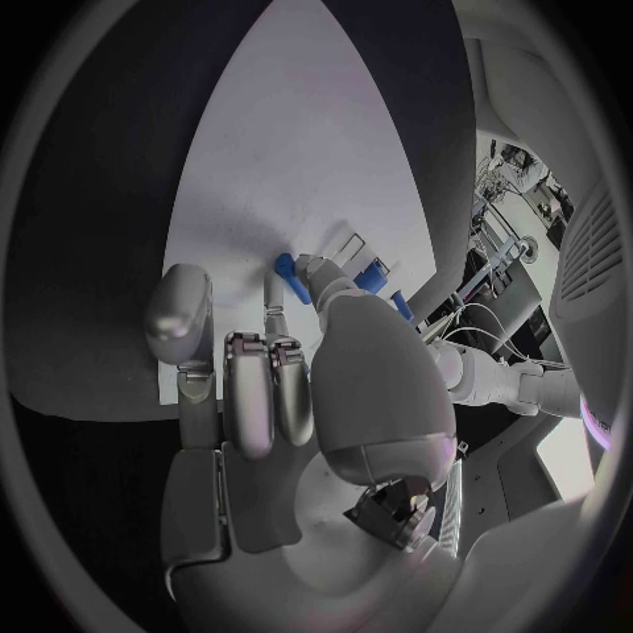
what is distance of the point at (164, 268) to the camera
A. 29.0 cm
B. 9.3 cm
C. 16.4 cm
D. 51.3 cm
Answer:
B
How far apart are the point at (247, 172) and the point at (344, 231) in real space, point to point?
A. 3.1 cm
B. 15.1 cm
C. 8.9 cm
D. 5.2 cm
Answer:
C
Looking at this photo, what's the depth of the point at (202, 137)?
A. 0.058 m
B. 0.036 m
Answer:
A
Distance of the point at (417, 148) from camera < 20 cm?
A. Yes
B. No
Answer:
A
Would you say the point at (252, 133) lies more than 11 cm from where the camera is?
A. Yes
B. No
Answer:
B
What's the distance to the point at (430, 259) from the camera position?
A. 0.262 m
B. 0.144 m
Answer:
A
